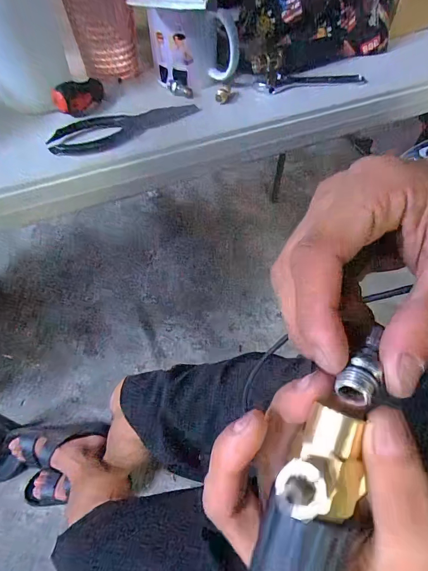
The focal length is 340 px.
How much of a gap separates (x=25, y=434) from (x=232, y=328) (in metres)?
0.59

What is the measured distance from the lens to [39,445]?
0.76 m

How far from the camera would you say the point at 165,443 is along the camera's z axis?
41.7 centimetres

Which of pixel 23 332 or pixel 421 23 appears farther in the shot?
pixel 23 332

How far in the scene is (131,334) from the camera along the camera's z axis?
98.8cm

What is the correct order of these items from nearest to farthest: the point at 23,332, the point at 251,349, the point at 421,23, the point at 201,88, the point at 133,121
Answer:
the point at 133,121 → the point at 201,88 → the point at 421,23 → the point at 23,332 → the point at 251,349

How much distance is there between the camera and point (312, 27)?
1.548ft

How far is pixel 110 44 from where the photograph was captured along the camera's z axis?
1.353 ft

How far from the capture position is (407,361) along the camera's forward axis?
0.12 metres

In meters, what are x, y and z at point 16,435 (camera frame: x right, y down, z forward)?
(-0.450, 0.342, 0.783)

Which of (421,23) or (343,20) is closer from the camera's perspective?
(343,20)

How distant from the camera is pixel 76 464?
0.68 meters

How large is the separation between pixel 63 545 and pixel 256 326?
722 millimetres

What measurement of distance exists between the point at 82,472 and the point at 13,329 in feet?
1.47

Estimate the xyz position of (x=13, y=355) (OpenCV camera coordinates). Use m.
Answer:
(-0.524, 0.183, 0.897)

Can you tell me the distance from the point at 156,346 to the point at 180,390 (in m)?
0.59

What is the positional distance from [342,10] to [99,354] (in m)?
0.90

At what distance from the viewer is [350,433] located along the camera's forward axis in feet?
0.40

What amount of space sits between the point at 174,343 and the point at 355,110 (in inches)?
30.02

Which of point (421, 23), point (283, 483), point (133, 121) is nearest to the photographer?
point (283, 483)

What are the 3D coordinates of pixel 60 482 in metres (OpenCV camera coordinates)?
(-0.331, 0.423, 0.739)

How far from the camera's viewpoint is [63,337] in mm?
950

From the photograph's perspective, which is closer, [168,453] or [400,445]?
[400,445]
